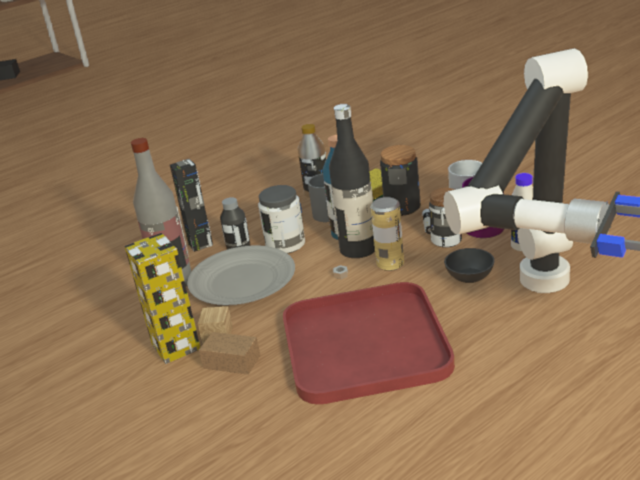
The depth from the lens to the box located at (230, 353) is 1.35 m.
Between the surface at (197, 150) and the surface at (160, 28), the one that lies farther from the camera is the surface at (160, 28).
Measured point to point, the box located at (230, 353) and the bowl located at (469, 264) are 0.49 m apart.
